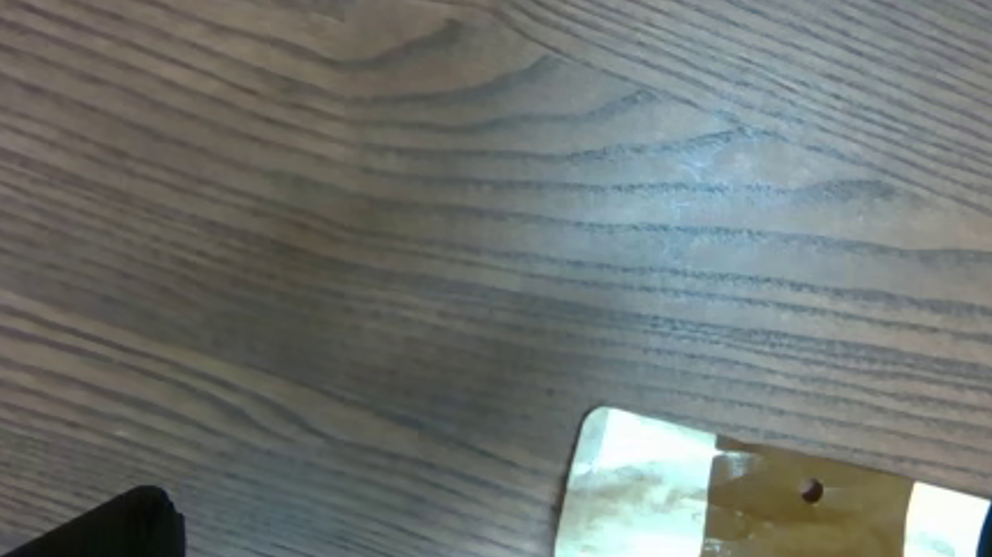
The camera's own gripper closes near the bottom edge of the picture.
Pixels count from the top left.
in gripper-cam coordinates, is the packet at <722, 532> an up move or a down move? Reply in plain English.
In the wrist camera image, pointing straight at the packet at <722, 532> requires the gripper to move down.
By how much should the gripper move forward to bring its tips level with the packet at <722, 532>? Reply in plain English.
Looking down the gripper's axis, the fingertips are behind the packet at <722, 532> by 0.112m.
Is the packet at <722, 532> positioned to the left or right of the gripper in this frame? Reply in plain English.
To line up with the packet at <722, 532>, the gripper must shift right.
